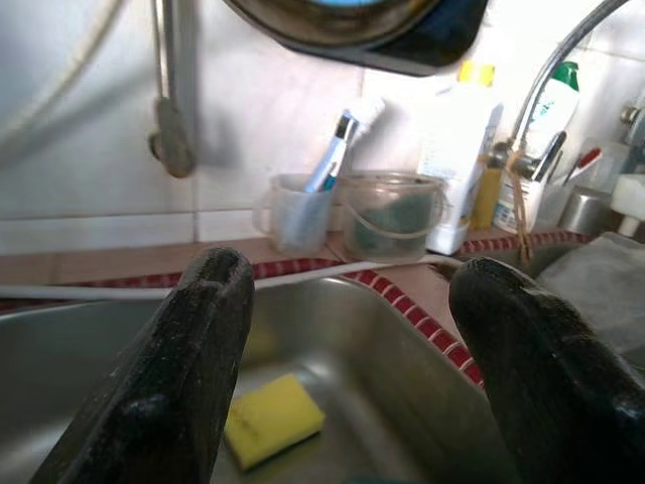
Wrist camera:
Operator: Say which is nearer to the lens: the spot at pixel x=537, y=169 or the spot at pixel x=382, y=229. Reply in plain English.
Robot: The spot at pixel x=382, y=229 sits closer.
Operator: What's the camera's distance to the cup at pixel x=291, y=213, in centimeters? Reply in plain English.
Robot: About 43.7 centimeters from the camera.
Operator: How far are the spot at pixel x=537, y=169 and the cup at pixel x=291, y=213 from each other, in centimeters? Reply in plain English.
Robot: Close to 36.3 centimeters.
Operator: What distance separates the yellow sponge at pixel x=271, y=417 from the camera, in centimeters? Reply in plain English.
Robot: It's 41.6 centimeters away.
